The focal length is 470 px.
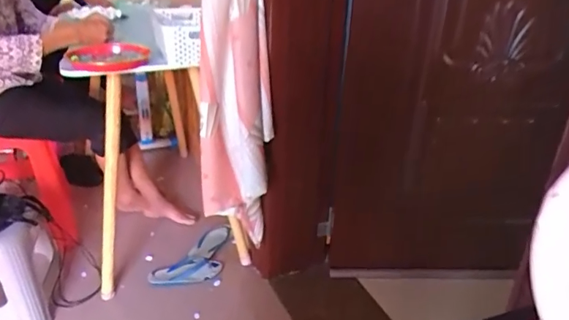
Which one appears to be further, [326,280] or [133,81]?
[133,81]

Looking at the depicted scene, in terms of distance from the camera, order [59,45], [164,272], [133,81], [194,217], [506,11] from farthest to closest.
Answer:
[133,81] > [194,217] > [164,272] > [59,45] > [506,11]

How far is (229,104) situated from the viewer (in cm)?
121.5

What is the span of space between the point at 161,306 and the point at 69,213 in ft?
1.428

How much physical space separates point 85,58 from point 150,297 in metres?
0.796

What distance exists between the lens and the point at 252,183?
132.1 cm

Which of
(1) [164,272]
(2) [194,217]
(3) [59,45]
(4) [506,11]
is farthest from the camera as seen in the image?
(2) [194,217]

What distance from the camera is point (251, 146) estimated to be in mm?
1286

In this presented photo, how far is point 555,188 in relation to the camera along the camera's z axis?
36.8cm

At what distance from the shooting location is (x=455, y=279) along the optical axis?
5.334 feet

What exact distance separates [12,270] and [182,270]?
53.1 cm

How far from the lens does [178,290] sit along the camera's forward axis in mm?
1587

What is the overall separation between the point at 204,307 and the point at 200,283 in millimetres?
78

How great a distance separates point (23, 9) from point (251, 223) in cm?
98.5

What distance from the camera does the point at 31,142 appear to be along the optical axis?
1517mm

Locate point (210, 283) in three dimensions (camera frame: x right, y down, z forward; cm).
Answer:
(-25.0, 41.5, 159.7)

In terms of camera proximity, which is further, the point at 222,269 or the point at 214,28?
the point at 222,269

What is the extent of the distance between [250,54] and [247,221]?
23.02 inches

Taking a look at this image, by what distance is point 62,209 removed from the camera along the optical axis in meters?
1.591

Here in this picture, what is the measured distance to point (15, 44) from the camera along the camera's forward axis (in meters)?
1.226

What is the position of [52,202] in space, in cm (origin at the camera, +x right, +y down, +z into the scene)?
(-77.6, 14.3, 158.4)

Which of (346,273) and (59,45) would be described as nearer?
(59,45)

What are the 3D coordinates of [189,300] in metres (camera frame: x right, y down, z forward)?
(-0.315, 0.468, 1.575)
